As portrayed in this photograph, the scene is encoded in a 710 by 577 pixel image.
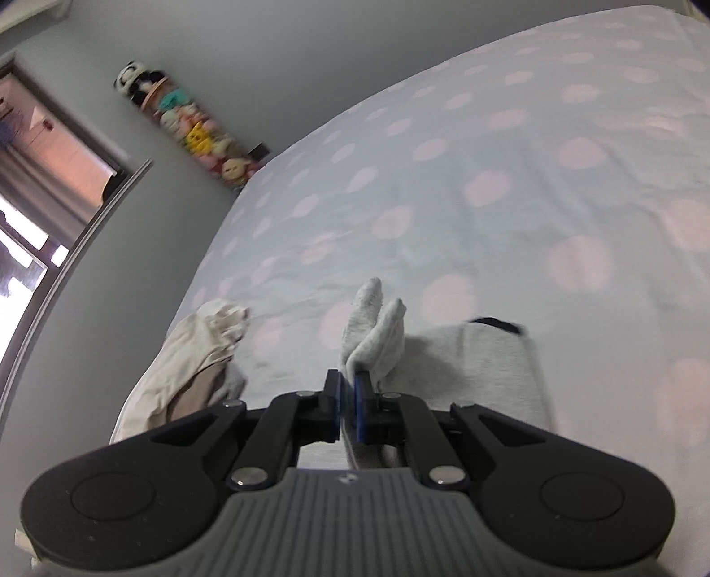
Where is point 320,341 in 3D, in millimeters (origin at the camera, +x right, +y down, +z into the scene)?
(-46, 69, 432)

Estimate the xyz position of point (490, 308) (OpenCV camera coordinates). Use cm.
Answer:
(13.4, 1.9, 31.1)

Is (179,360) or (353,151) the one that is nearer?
(179,360)

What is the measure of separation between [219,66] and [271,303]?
5.617 feet

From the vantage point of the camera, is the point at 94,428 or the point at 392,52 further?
the point at 392,52

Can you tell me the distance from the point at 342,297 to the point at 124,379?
1402 mm

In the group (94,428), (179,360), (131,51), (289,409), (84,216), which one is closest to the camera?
(289,409)

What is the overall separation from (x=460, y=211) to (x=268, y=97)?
5.612 feet

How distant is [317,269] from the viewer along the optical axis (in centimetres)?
53.2

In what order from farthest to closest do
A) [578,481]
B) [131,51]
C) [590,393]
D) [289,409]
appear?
[131,51] → [590,393] → [289,409] → [578,481]

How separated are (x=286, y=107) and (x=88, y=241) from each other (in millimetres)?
1295

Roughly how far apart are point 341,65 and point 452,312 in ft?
5.406

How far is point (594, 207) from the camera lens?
28.8cm

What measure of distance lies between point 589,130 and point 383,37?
55.75 inches

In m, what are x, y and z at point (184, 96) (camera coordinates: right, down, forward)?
(-1.018, -1.156, 1.578)

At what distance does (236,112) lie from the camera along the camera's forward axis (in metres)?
1.738

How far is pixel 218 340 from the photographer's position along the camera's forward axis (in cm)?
53.7

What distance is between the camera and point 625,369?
7.75 inches

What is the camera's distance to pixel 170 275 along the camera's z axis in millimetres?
1599

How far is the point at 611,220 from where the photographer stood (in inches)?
10.51

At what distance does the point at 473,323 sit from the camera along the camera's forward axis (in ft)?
0.958

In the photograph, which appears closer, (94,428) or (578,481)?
(578,481)

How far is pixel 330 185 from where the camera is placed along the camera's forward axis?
0.684 metres
